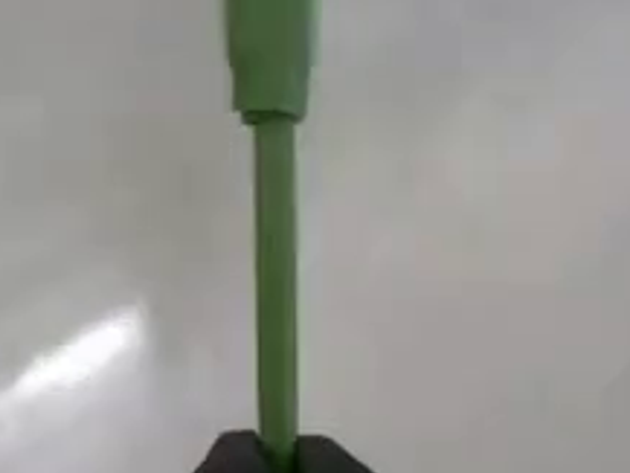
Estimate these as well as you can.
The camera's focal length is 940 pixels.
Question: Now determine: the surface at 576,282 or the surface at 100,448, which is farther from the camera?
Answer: surface at 576,282

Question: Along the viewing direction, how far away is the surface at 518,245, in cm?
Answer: 20.7

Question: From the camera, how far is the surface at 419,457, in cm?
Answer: 18.7

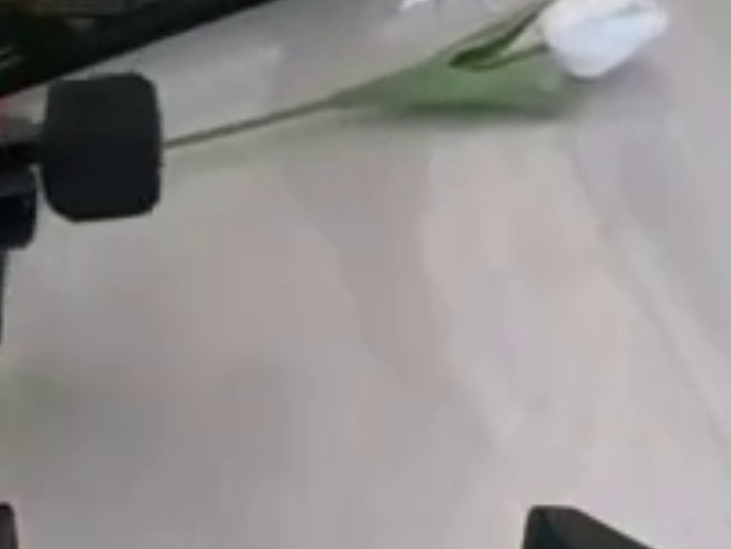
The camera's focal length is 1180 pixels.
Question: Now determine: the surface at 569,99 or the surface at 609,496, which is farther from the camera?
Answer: surface at 569,99

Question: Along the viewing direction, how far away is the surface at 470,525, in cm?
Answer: 36.8

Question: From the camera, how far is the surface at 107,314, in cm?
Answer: 47.4

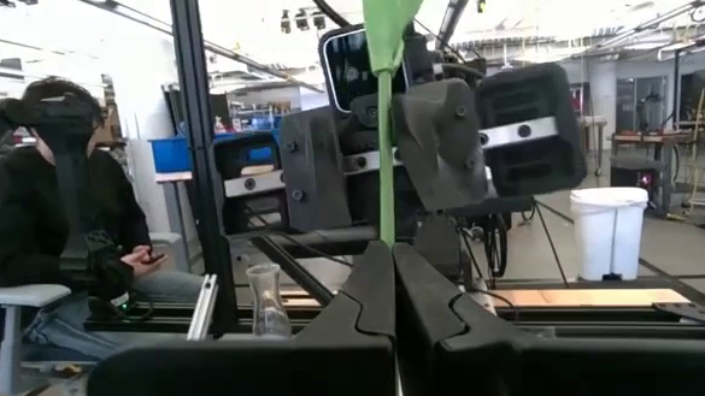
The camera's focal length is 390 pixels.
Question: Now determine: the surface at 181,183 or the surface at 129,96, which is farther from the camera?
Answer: surface at 129,96

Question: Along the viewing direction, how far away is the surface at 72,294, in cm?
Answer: 122.7

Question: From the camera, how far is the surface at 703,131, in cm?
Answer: 388.2

